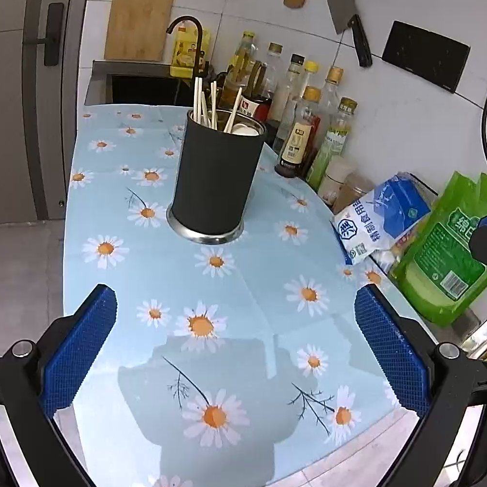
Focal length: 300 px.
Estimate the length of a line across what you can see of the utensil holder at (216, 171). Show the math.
Real span ≈ 19.4 cm
Edge pixels: (202, 242), (229, 111)
Apparent span = √((229 - 202)² + (242 - 111)²) = 134 px
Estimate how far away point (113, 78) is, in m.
1.073
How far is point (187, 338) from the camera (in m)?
0.295
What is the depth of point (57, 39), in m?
0.939
